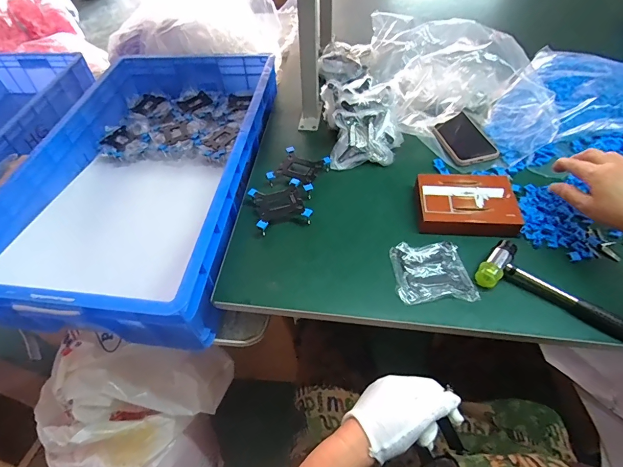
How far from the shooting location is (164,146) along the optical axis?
2.460 feet

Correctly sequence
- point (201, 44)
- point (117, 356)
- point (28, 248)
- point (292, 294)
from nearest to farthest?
point (292, 294) < point (28, 248) < point (117, 356) < point (201, 44)

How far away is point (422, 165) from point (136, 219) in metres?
0.588

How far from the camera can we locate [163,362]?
2.459 feet

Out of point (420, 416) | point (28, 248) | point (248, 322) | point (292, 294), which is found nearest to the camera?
point (420, 416)

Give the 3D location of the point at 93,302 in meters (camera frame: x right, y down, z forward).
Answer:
(-0.278, 0.088, 0.446)

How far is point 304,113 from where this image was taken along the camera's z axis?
0.748 metres

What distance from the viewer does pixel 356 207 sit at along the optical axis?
612 millimetres

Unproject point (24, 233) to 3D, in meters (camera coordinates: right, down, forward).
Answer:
(-0.523, -0.001, 0.633)

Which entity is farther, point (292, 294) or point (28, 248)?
point (28, 248)

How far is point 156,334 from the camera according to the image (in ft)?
1.666

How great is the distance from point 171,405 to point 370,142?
2.173 ft

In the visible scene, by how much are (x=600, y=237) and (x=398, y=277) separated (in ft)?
1.006

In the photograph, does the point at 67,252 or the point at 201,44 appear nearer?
the point at 67,252

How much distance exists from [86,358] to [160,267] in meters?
0.221

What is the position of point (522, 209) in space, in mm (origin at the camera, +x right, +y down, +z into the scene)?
(327, -38, 579)

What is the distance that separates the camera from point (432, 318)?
1.563 feet

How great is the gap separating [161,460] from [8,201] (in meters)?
0.613

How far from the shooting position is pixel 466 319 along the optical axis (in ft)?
1.550

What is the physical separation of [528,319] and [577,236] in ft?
0.549

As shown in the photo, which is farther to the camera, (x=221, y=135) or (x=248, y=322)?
(x=221, y=135)

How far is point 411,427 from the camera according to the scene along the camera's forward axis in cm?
37.1

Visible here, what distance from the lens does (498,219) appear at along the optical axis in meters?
0.535
